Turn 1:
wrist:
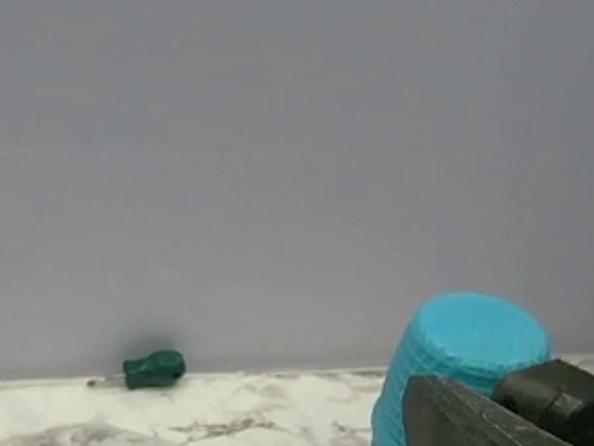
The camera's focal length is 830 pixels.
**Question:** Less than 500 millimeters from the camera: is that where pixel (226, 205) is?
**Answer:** no

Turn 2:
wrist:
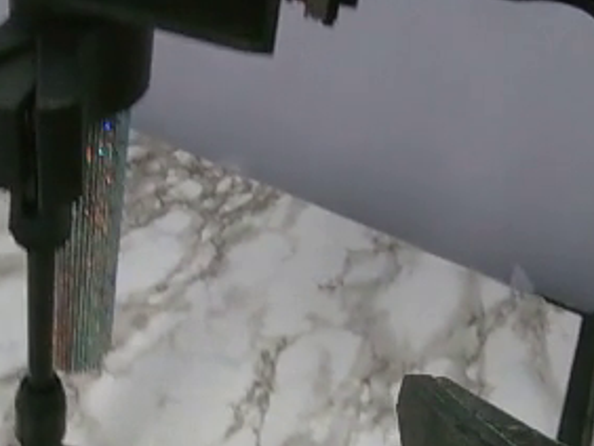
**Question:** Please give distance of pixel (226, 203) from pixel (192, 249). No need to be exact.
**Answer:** 65 millimeters

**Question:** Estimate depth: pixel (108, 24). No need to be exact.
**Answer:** 262 millimeters

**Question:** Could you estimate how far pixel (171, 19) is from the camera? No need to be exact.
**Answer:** 243 millimeters

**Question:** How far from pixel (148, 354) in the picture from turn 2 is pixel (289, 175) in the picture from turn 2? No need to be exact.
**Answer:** 262 millimeters

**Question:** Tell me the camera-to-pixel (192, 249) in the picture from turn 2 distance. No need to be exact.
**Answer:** 659 millimeters

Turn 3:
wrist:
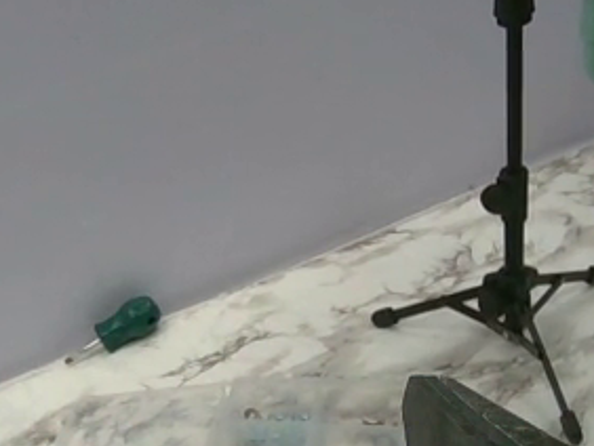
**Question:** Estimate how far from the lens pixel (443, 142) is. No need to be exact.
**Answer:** 850 millimeters

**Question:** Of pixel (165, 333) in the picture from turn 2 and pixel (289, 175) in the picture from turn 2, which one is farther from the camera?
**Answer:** pixel (289, 175) in the picture from turn 2

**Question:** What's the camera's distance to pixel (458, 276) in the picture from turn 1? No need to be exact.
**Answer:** 896 millimeters

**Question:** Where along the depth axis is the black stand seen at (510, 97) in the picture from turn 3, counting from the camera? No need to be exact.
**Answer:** 557 millimeters

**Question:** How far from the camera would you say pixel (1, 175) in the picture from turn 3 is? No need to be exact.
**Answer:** 647 millimeters

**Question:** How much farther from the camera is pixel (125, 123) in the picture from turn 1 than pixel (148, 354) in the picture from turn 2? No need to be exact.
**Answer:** 116 millimeters

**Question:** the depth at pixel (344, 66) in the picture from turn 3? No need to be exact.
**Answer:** 760 millimeters

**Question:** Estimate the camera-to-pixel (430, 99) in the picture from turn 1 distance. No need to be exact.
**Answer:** 777 millimeters

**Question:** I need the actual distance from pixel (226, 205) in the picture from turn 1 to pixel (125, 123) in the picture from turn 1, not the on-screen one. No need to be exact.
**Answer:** 125 millimeters

